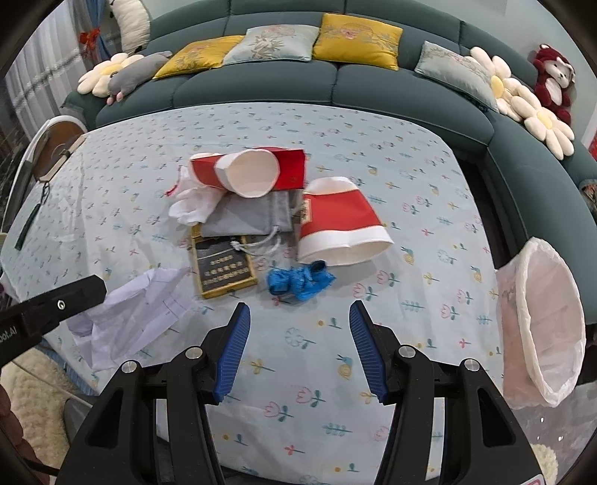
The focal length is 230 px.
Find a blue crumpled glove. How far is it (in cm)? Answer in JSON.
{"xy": [300, 281], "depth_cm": 19.4}
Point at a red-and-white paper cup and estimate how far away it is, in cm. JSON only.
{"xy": [339, 223], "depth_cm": 21.1}
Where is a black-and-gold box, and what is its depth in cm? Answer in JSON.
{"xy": [223, 267], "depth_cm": 21.2}
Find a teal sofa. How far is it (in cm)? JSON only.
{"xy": [335, 86], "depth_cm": 68.8}
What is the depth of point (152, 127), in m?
0.413
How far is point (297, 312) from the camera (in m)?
0.202
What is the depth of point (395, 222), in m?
0.254
